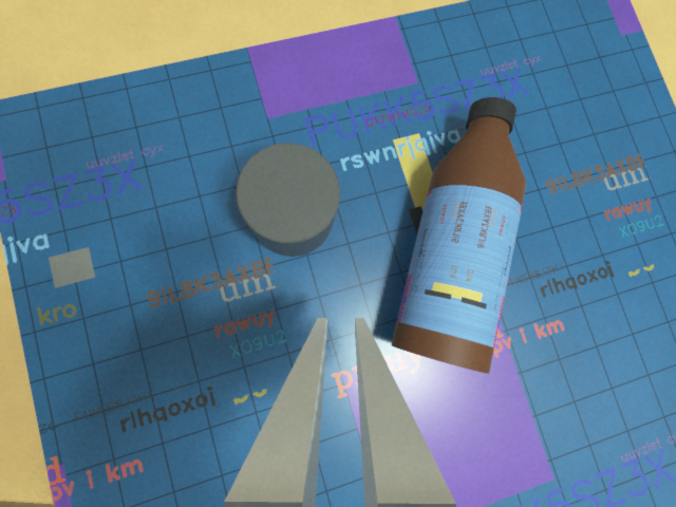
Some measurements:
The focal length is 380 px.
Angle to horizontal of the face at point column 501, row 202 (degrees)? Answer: About 11 degrees.
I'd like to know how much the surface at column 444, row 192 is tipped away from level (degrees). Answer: About 57 degrees.
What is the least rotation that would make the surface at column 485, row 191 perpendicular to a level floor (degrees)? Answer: About 81 degrees.
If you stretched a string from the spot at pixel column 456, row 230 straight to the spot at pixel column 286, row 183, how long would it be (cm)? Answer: About 10.1 centimetres.
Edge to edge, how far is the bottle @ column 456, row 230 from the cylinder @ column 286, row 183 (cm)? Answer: About 5.4 centimetres.
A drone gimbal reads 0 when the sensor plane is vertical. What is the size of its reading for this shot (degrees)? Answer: About 81 degrees.
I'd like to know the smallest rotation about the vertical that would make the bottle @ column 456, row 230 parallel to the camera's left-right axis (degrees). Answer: About 75 degrees.
